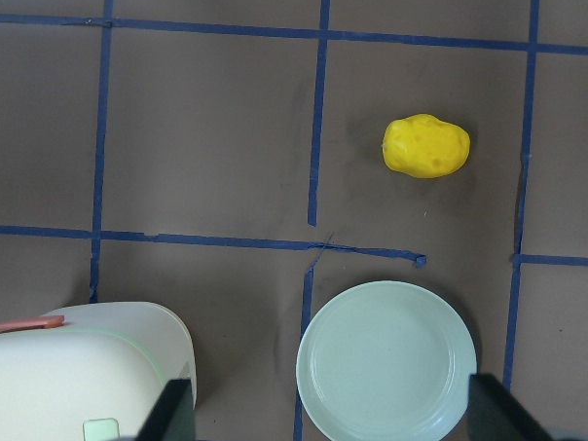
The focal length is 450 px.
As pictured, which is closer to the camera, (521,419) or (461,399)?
(521,419)

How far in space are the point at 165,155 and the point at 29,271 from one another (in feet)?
0.679

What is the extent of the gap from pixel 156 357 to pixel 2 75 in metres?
0.381

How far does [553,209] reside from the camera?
0.525m

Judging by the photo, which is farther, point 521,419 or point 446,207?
point 446,207

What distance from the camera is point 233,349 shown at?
52.7 cm

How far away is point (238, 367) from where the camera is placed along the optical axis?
528 mm

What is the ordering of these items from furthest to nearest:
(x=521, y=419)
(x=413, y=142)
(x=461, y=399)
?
1. (x=461, y=399)
2. (x=413, y=142)
3. (x=521, y=419)

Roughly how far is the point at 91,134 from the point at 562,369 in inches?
24.11

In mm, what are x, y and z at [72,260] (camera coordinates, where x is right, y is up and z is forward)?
(-256, -46, 522)

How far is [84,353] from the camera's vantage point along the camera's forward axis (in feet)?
1.141

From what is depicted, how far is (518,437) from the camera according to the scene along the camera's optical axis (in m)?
0.113

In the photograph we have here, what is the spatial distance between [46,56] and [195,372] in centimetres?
39.6

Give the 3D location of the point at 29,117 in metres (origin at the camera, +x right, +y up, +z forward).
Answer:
(-0.303, 0.118, 0.517)

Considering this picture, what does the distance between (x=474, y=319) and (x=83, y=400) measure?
41.6 centimetres

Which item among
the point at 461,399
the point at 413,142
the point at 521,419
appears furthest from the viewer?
the point at 461,399

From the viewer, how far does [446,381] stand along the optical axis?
1.705 feet

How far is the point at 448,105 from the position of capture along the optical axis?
1.707 ft

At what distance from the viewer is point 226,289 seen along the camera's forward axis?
525 millimetres

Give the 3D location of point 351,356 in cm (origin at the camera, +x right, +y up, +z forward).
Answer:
(6.7, -15.7, 52.0)

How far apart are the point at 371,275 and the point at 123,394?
0.966 feet

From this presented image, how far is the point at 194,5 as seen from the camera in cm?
51.6

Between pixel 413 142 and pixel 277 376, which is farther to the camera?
pixel 277 376
